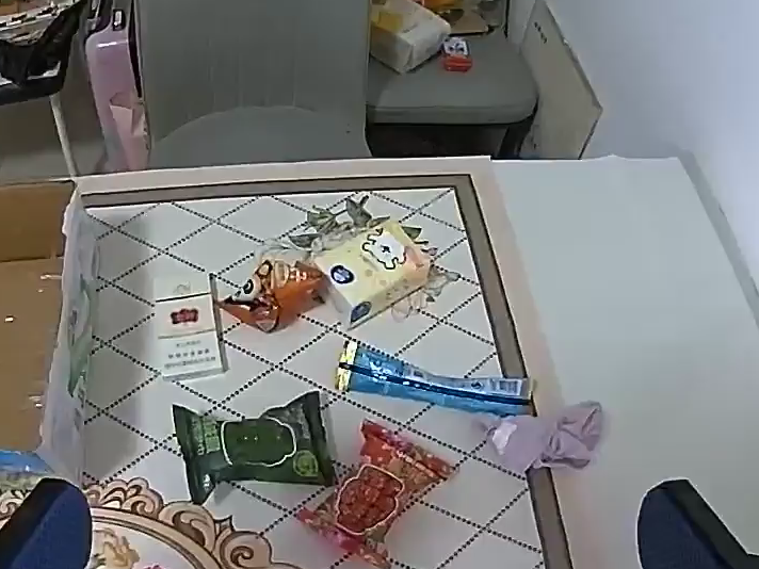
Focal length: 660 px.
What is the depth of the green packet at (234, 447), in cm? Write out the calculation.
True size ≈ 12.0 cm
Edge pixels: (183, 455), (326, 435)
Apparent size = √((326 - 183)² + (455 - 435)²) = 144 px
Depth = focal length × true size / apparent size = 660 × 12.0 / 144 = 55.0 cm
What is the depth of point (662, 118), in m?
0.88
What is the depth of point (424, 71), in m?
1.26
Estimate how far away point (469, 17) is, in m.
1.34
